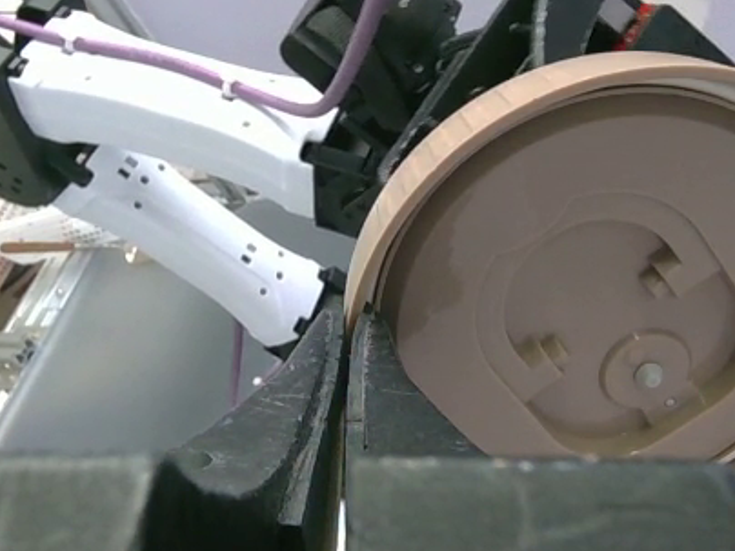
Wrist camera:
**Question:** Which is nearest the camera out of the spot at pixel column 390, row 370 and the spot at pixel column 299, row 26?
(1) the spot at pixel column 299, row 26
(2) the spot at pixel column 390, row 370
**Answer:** (2) the spot at pixel column 390, row 370

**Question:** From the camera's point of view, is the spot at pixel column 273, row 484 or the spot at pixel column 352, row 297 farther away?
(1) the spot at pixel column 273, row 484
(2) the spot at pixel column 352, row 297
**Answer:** (2) the spot at pixel column 352, row 297

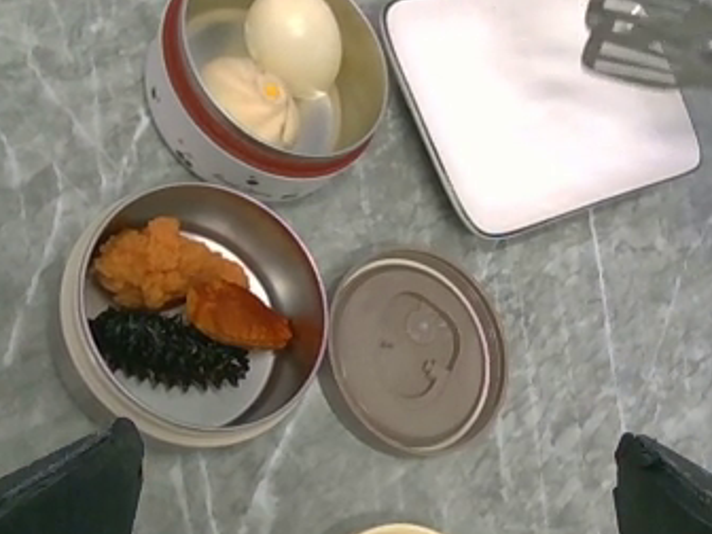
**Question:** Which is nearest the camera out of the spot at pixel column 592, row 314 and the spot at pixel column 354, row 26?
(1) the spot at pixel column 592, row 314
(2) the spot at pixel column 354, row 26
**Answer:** (2) the spot at pixel column 354, row 26

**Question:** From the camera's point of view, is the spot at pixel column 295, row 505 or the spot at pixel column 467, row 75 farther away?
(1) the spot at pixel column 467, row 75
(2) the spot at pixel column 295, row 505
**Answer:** (1) the spot at pixel column 467, row 75

